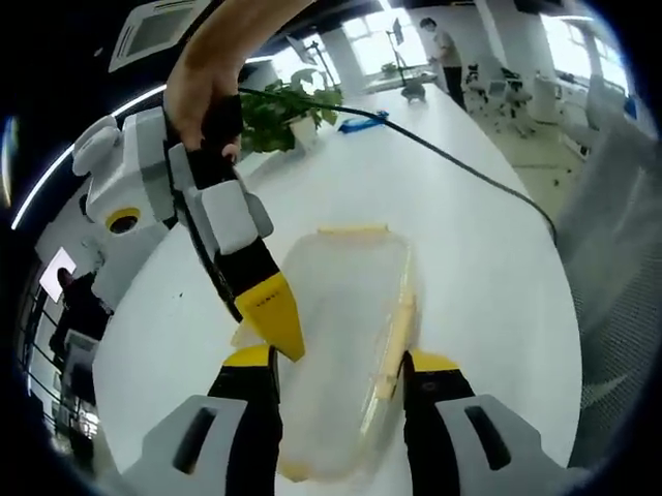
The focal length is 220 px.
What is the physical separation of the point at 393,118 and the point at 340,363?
761 mm

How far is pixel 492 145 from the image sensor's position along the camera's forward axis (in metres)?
0.328

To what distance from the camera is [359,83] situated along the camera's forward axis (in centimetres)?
376.1

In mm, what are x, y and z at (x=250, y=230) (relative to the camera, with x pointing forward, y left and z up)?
(100, 42, 9)

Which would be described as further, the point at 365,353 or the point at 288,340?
the point at 365,353

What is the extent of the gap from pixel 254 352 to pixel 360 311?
0.125 m

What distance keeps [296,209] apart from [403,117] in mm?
538

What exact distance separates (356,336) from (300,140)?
588 mm

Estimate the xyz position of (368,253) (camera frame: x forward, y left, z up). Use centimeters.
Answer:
(25.5, -3.6, -0.5)

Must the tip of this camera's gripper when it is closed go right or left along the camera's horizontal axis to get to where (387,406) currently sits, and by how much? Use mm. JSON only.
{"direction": "right", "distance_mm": 41}

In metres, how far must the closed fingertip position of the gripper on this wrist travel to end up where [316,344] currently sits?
0.084

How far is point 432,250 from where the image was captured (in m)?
0.221

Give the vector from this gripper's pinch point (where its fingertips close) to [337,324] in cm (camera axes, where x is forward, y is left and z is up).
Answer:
(7.9, -0.3, -2.3)

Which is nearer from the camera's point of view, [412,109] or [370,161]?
[370,161]

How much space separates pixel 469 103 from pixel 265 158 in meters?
2.977

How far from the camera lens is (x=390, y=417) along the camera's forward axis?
0.410 feet

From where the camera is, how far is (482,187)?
25.8 centimetres

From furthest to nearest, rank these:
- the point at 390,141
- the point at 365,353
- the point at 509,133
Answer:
the point at 509,133
the point at 390,141
the point at 365,353

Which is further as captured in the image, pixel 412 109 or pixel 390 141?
pixel 412 109

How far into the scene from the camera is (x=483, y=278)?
174mm

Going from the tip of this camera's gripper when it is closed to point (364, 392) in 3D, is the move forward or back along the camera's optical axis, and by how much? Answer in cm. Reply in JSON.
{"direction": "forward", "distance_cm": 2.3}

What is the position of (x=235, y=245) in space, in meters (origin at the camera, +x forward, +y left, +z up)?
(0.095, 0.048, 0.002)

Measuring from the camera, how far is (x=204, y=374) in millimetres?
205

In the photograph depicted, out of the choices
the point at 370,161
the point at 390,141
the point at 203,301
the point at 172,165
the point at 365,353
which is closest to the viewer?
the point at 172,165

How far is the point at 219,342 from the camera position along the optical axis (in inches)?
9.28

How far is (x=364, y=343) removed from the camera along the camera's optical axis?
18.0 centimetres
